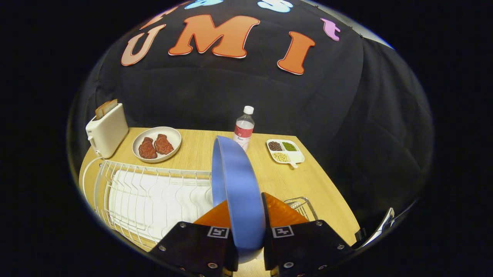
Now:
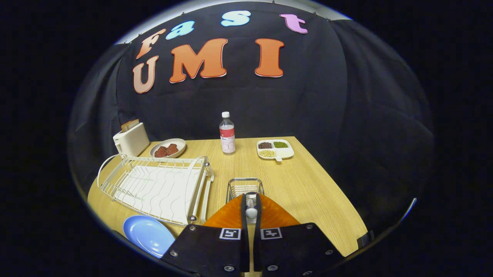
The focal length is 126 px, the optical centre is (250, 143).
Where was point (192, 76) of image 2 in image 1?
[201, 50]
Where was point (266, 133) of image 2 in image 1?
[269, 129]
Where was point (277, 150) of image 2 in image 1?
[289, 154]
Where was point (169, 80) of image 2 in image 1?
[168, 51]
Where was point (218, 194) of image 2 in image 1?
hidden
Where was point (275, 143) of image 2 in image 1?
[283, 144]
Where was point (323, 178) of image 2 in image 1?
[328, 185]
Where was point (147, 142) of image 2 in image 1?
[125, 129]
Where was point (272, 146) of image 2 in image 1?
[282, 147]
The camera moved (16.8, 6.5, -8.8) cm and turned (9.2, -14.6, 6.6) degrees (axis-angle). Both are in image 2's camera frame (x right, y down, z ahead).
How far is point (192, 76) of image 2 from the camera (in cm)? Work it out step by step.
In image 1: (201, 50)
Lens distortion: too large to triangulate
Depth by eye ≈ 53.6 cm
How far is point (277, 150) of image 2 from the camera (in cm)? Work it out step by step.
In image 1: (289, 154)
Lens distortion: small
Without the rotation = (289, 154) rotated by (-9.2, 14.6, -6.6) degrees = (332, 170)
Parallax in x = 332 - 277 = 55 px
Pixels from centre = 332 - 250 = 82 px
Depth = (focal length * move right - pixels from centre * move ahead) / parallax = (126 * 16.8 - 82 * (-8.8)) / 55 = (2116.8 - (-721.6)) / 55 = 2838.4 / 55 = 51.6 cm
